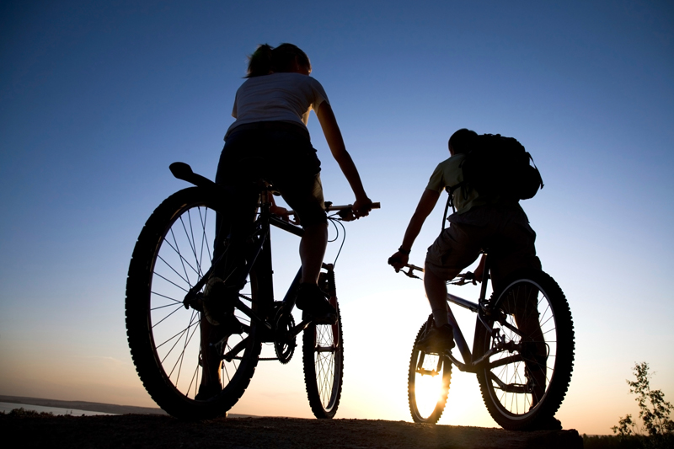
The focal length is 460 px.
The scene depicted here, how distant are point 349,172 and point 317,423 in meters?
1.61

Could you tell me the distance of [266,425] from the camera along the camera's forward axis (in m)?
2.30

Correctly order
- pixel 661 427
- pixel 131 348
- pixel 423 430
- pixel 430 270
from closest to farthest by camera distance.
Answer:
pixel 131 348
pixel 423 430
pixel 430 270
pixel 661 427

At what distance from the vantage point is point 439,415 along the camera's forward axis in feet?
13.7

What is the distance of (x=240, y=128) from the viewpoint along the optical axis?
9.11 feet

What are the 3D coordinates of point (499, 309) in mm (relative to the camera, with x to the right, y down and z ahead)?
(1099, 577, 3148)

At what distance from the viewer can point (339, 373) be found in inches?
171

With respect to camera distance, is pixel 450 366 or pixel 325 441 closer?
pixel 325 441

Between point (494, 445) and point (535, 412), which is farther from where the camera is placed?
point (535, 412)

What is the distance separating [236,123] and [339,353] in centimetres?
247

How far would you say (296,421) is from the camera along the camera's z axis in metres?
2.66

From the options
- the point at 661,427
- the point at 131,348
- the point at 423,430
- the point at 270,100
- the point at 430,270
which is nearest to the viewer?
the point at 131,348

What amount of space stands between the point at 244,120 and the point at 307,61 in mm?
894

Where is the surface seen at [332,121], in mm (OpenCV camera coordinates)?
(-31, -695, 3141)

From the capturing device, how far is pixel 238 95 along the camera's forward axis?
310 cm

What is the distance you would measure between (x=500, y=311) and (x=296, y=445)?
6.11 ft

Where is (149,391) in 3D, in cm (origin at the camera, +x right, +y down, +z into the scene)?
(-76, 68, 188)

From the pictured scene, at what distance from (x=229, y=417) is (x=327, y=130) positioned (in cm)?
189

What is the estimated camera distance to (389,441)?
2.02 metres

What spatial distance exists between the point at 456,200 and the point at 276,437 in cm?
223

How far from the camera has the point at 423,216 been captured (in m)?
3.81

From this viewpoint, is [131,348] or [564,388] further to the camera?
[564,388]

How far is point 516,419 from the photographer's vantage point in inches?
113
